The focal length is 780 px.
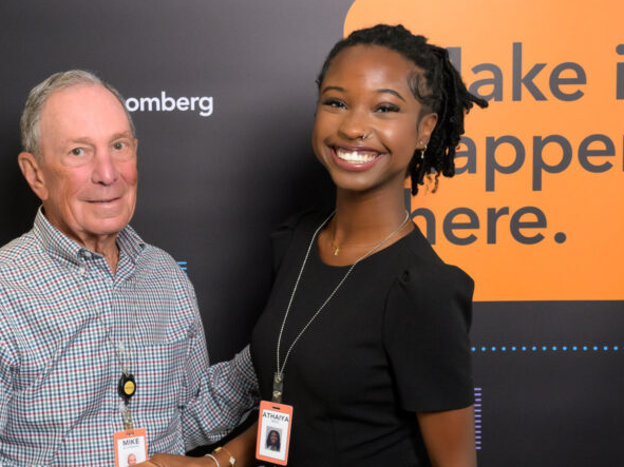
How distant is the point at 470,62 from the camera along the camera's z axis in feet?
6.31

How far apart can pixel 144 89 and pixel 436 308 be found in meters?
1.03

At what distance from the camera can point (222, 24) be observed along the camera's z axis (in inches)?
75.2

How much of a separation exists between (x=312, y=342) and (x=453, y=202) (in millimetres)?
773

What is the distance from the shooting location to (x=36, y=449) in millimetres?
1331

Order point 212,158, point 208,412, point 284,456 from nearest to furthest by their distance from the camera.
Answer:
point 284,456, point 208,412, point 212,158

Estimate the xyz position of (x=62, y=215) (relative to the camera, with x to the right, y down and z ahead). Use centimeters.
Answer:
(-45, -3, 138)

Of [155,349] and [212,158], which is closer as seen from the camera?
[155,349]

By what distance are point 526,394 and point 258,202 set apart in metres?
0.83

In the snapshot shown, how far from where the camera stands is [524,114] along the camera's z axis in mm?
1945

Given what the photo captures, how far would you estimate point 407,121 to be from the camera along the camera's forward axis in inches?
52.3

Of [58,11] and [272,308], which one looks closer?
[272,308]

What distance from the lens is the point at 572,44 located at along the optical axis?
6.36ft

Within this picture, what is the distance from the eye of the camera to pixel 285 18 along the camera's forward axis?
1.91 metres

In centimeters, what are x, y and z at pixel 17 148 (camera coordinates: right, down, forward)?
(-73, -21, 190)

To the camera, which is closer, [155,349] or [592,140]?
[155,349]

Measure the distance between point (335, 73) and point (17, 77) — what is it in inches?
36.3

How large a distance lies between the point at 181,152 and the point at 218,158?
0.31ft

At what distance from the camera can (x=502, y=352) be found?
199 centimetres

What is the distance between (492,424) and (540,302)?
0.34 m

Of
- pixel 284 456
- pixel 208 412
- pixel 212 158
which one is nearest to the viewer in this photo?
pixel 284 456

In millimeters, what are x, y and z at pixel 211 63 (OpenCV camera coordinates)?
(-247, -415, 1915)

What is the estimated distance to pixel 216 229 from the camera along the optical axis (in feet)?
6.42
